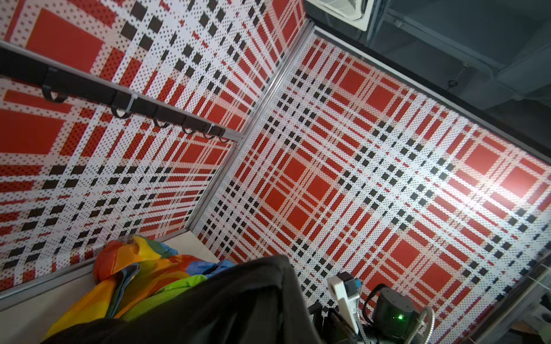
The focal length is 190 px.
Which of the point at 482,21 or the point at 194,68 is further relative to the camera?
the point at 482,21

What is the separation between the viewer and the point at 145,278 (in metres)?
0.49

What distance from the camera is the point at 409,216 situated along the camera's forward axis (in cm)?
67.4

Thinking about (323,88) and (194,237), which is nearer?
(323,88)

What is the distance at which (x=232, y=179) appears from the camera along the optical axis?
853mm

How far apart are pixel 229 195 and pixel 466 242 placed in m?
0.87

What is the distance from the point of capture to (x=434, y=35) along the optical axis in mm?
2299

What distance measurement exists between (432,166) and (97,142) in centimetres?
92.6

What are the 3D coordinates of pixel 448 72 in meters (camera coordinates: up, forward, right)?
(1.153, 2.447, 2.144)

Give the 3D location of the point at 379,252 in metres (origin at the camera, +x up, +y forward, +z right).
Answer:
(-0.279, 0.700, 0.362)

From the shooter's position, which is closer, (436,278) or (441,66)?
(436,278)

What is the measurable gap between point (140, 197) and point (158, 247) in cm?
15.3

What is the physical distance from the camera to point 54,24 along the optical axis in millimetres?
252

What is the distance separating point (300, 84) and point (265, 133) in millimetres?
228

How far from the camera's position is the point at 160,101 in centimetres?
43.8

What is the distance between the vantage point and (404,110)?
677 millimetres

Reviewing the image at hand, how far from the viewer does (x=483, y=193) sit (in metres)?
0.62

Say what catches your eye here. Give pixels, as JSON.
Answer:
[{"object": "cloth", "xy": [223, 313]}]
